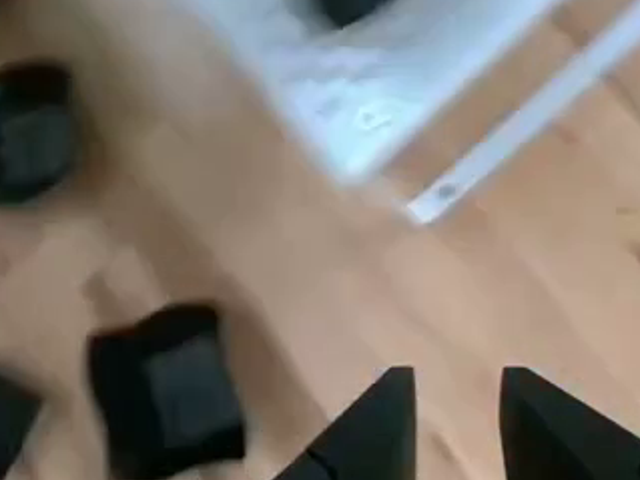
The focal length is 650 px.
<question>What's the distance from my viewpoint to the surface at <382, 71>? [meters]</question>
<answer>Roughly 0.221 meters</answer>
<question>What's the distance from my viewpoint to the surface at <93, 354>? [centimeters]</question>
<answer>Roughly 38.1 centimeters</answer>
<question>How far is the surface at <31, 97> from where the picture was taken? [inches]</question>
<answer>Roughly 17.2 inches</answer>
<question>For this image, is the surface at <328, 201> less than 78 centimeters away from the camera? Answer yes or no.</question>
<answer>Yes</answer>
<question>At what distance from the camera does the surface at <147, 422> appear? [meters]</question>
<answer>Roughly 0.365 meters</answer>
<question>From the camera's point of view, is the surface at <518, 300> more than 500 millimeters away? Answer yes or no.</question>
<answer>No</answer>
